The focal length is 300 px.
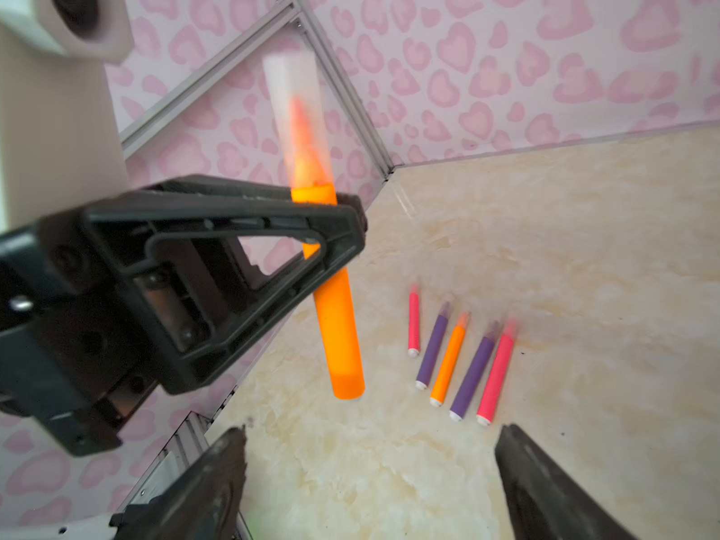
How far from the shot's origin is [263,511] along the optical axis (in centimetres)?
40.3

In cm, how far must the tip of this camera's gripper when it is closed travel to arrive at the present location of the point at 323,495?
34.9

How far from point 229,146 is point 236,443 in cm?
63.9

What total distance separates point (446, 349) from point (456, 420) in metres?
0.080

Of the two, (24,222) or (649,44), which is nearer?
(24,222)

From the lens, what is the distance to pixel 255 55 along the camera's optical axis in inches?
24.50

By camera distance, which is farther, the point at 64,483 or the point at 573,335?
the point at 64,483

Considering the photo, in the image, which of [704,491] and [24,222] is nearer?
[24,222]

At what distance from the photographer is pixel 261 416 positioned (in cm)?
51.5

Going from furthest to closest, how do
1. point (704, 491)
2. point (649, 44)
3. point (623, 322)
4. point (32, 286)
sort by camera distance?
point (649, 44) > point (623, 322) > point (704, 491) > point (32, 286)

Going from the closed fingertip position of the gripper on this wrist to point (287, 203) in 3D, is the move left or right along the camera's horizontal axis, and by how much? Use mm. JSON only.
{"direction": "left", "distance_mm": 26}

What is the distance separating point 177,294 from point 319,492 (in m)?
0.368

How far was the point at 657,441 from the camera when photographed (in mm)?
240

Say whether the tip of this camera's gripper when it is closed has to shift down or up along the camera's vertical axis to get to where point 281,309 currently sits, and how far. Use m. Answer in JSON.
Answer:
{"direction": "up", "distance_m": 0.037}

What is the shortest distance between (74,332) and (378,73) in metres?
0.725

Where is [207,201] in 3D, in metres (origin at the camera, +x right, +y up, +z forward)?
(-0.049, 0.020, 0.099)

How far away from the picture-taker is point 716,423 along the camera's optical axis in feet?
0.745

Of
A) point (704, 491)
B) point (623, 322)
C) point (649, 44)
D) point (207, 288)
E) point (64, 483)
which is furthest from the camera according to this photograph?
point (64, 483)

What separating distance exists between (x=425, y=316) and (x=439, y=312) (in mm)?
28

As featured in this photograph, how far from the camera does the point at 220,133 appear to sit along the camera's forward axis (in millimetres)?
605

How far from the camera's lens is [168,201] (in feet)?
0.318

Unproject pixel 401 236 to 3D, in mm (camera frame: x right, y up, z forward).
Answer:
(84, 61, 603)

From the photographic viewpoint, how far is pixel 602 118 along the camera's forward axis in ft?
1.554

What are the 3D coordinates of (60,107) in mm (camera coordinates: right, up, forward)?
(-96, 49, 100)

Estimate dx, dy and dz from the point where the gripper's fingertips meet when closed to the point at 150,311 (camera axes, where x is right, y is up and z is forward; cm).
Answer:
(-7.0, 3.8, 0.6)

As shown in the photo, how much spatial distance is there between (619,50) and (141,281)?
1.970 ft

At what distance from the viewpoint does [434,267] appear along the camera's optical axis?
19.74 inches
